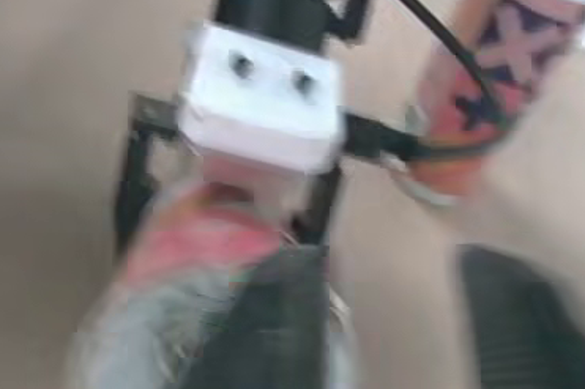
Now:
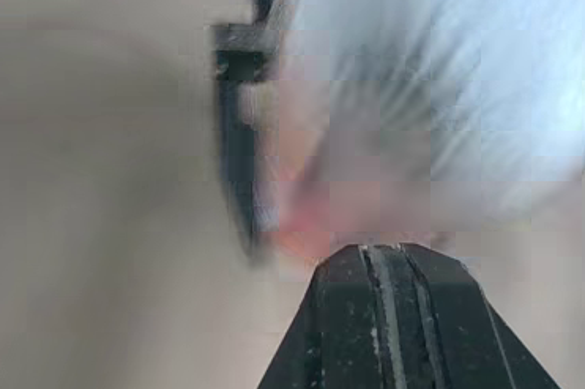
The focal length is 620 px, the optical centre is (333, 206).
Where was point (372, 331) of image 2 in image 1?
on the gripper
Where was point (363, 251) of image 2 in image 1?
on the gripper
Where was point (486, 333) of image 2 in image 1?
on the gripper
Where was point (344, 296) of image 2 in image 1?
on the gripper
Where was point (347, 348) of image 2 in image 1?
on the gripper
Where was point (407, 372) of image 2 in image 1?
on the gripper
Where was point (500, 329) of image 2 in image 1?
on the gripper
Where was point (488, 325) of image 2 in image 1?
on the gripper
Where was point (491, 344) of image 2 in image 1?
on the gripper
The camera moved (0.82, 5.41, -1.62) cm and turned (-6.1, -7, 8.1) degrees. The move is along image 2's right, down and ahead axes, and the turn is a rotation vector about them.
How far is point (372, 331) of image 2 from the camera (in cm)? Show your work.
Match in image 1: it moves with the camera, so can't triangulate
Depth: about 6.7 cm
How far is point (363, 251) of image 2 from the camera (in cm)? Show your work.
Match in image 1: it moves with the camera, so can't triangulate
Depth: about 8.2 cm
